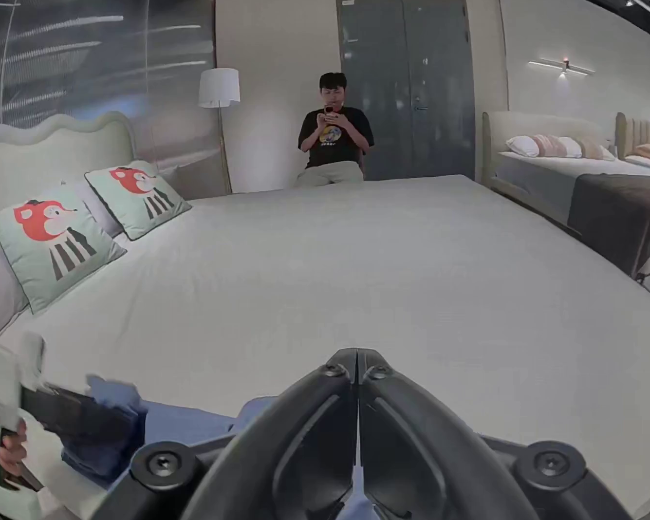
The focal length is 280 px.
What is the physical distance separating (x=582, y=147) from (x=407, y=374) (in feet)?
10.93

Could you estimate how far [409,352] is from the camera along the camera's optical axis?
0.35 metres

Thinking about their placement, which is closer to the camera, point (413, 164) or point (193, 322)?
point (193, 322)

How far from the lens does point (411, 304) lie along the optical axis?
44.4 centimetres

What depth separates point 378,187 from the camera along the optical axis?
1230 mm

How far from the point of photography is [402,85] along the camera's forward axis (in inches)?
95.32

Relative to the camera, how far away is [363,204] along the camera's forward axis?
1.00 meters

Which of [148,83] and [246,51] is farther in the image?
[246,51]

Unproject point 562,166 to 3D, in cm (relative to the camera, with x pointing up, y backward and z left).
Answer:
(68.9, -150.7, -181.1)

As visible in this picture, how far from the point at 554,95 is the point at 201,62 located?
13.314ft

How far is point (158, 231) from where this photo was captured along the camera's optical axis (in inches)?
40.90

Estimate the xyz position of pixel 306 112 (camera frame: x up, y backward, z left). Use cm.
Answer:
(153.4, -264.3, 23.2)

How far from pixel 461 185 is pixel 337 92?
1158mm

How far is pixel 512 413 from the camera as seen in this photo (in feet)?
0.74

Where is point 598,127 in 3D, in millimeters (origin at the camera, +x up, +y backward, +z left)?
(1624, -2026, -3449)

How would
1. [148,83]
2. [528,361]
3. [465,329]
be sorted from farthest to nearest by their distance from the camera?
[148,83], [465,329], [528,361]

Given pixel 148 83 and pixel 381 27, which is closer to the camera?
pixel 148 83

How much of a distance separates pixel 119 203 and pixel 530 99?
381.4cm

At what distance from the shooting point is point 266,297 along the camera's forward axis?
52.4 cm

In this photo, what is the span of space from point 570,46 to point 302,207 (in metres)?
3.94

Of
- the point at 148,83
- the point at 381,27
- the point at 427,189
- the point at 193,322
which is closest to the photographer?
the point at 193,322

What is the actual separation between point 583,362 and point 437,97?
2996 mm

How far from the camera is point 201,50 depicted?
2.14m
